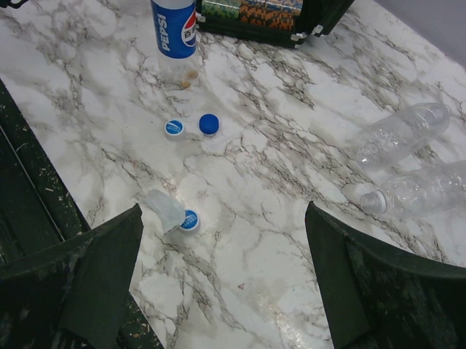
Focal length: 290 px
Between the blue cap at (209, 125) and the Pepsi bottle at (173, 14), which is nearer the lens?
Pepsi bottle
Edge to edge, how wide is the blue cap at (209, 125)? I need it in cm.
2.9
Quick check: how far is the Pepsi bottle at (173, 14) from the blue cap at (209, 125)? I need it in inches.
5.9
